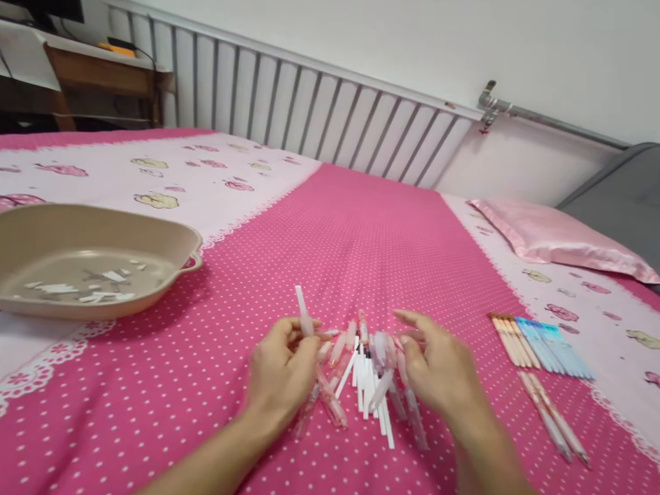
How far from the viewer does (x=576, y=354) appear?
43.4 cm

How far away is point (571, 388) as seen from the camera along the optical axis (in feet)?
1.16

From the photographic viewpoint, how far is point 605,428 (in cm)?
29.4

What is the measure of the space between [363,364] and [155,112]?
1.99m

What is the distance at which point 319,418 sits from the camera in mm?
246

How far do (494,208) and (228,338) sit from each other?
4.613 ft

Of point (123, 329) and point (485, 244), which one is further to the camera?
point (485, 244)

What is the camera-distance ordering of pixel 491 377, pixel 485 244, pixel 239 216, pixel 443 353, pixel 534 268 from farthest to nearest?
pixel 485 244 → pixel 534 268 → pixel 239 216 → pixel 491 377 → pixel 443 353

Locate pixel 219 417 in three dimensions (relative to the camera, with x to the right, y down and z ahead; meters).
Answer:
(-0.100, 0.203, 0.227)

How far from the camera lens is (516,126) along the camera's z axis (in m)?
1.45

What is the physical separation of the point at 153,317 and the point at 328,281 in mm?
265

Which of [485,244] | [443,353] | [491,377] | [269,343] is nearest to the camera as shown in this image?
[443,353]

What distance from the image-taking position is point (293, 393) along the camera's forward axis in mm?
197

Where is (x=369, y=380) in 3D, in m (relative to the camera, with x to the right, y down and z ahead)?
(0.047, 0.210, 0.298)

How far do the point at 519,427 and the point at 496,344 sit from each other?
0.16 m

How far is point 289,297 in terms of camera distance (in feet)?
1.38

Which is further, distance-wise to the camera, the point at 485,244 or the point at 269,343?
the point at 485,244

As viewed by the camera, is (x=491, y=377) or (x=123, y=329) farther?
(x=491, y=377)

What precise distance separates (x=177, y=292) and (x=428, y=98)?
161.2 centimetres

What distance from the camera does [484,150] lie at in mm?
1556

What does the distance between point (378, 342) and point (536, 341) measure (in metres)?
0.32

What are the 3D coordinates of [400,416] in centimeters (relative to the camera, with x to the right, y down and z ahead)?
(7.5, 23.8, 25.8)

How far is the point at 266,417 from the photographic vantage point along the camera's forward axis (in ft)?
0.61
